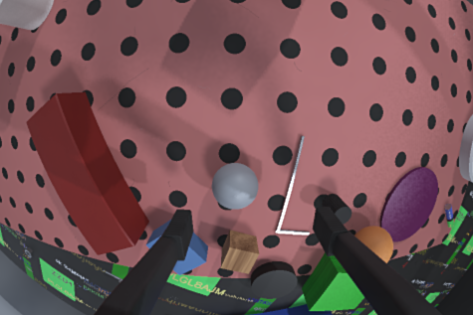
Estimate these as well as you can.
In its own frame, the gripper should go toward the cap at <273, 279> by 0.022 m right and 0.084 m down.
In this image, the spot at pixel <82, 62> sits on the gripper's left.
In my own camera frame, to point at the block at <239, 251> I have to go down.
